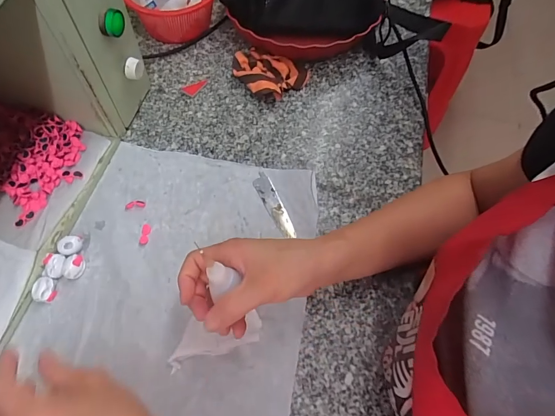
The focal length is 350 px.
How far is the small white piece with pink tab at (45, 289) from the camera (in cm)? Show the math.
Opposite edges: (43, 276), (43, 303)
Real size ≈ 2.9 cm
Apparent size = 303 − 276 = 27 px
Distance from the camera = focal length × real size ÷ apparent size = 350 × 2.9 ÷ 27 = 37.6 cm
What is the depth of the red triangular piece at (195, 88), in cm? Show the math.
Opposite edges: (182, 91), (207, 82)
Real size ≈ 4.0 cm
Apparent size = √((207 − 182)² + (91 − 82)²) = 27 px
Distance from the camera = focal length × real size ÷ apparent size = 350 × 4.0 ÷ 27 = 51.9 cm
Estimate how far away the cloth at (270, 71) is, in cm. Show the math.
Opposite edges: (232, 63), (307, 81)
Real size ≈ 11.3 cm
Apparent size = √((307 − 232)² + (81 − 63)²) = 77 px
Distance from the camera = focal length × real size ÷ apparent size = 350 × 11.3 ÷ 77 = 51.4 cm
